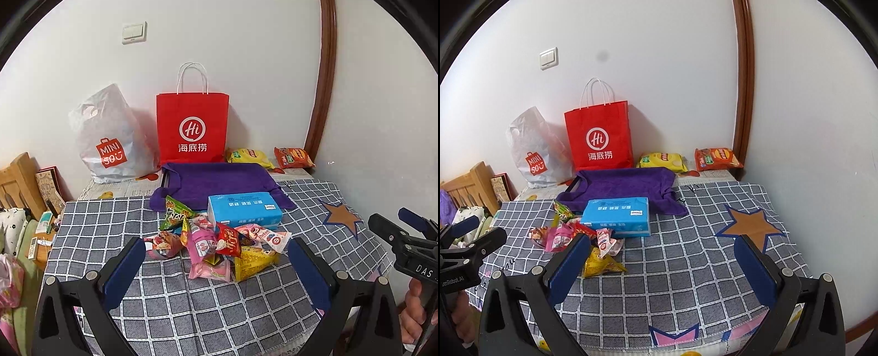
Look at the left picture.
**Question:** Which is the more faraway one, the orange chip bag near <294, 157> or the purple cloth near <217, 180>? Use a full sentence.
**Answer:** Of the orange chip bag near <294, 157> and the purple cloth near <217, 180>, the camera is farther from the orange chip bag.

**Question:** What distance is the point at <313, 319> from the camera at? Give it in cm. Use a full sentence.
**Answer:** The point at <313, 319> has a depth from the camera of 19 cm.

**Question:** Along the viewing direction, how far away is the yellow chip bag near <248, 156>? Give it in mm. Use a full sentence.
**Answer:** The depth of the yellow chip bag near <248, 156> is 656 mm.

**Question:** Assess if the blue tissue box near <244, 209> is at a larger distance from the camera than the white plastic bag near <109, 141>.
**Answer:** No.

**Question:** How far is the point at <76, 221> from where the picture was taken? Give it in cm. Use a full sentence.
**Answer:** In camera coordinates, the point at <76, 221> has a depth of 32 cm.

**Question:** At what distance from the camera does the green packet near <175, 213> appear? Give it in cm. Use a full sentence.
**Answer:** In this image, the depth of the green packet near <175, 213> is roughly 35 cm.

